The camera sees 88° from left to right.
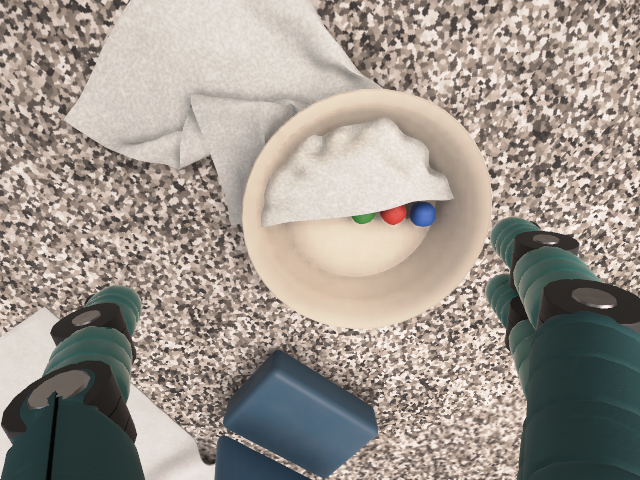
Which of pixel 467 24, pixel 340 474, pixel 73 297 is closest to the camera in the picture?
pixel 467 24

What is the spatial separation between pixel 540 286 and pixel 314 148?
0.229 m

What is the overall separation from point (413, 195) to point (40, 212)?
34.0cm

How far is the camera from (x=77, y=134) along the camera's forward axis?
0.284 metres

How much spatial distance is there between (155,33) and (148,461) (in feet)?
1.590

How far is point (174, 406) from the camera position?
39.6 cm

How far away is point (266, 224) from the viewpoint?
11.14 inches

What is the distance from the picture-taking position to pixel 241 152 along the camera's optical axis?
284 millimetres

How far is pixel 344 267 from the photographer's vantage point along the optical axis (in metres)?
0.334

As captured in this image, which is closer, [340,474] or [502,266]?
[502,266]

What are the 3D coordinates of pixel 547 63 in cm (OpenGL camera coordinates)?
(18.9, 14.7, -27.7)

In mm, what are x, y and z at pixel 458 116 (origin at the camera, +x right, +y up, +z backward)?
(121, 107, -289)

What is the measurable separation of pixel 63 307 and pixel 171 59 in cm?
27.1

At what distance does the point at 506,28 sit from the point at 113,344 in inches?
13.21

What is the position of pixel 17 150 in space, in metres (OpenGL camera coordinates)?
(-0.261, 0.077, -0.287)

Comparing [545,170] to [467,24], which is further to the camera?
[545,170]

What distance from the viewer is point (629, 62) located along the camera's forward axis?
10.97 inches

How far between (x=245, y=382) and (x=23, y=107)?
13.03 inches

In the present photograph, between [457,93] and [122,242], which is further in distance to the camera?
[122,242]

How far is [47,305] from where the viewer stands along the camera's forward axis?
0.342 meters

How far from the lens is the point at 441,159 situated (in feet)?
0.930

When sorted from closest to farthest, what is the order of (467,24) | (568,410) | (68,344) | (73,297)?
(568,410)
(68,344)
(467,24)
(73,297)

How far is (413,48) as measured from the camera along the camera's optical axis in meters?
0.269
